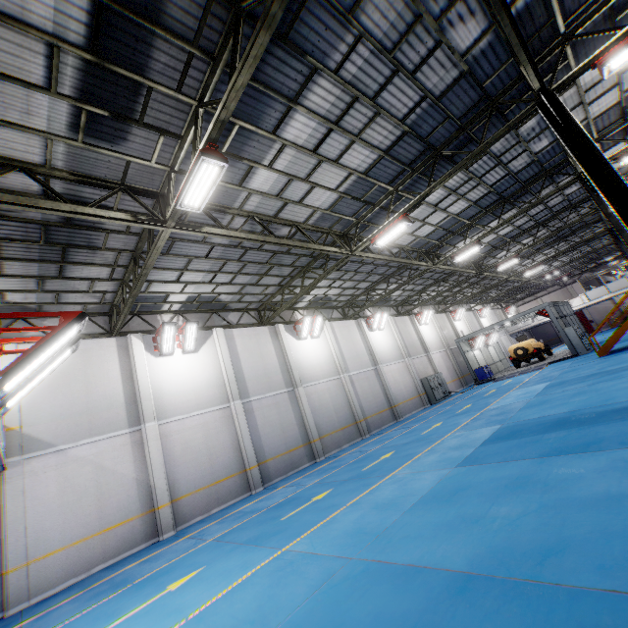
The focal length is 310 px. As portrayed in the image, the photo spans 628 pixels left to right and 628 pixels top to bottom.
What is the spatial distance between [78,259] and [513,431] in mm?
14446

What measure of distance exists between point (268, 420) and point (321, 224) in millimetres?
10055

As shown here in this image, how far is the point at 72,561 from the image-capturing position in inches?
386

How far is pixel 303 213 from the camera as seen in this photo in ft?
38.1

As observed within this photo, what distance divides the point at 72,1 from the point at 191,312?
1244 centimetres

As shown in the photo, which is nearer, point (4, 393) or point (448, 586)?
point (448, 586)

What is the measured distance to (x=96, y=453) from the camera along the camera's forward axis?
1131 cm

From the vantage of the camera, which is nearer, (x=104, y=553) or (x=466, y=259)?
(x=104, y=553)

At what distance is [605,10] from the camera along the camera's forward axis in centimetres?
789

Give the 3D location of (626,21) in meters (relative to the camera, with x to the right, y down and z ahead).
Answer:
(8.36, -7.83, 8.40)

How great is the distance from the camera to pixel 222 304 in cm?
1673

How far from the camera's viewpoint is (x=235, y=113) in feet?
23.8

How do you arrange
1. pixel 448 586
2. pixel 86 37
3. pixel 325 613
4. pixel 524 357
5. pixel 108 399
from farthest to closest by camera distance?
pixel 524 357, pixel 108 399, pixel 86 37, pixel 325 613, pixel 448 586

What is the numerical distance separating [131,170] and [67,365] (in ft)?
27.7

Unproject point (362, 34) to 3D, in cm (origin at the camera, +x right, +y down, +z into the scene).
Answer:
(100, -578, 650)

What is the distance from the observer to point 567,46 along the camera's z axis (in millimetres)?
8453

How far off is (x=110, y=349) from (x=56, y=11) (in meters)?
11.2

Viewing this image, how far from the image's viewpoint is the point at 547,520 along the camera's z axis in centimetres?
432

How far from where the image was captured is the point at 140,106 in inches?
254

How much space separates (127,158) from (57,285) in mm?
6281

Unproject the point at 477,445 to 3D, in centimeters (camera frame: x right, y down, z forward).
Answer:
(476, 384, 914)

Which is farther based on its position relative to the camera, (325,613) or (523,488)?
(523,488)

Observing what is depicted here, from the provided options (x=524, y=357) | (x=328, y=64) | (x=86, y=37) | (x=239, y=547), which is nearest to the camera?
(x=86, y=37)
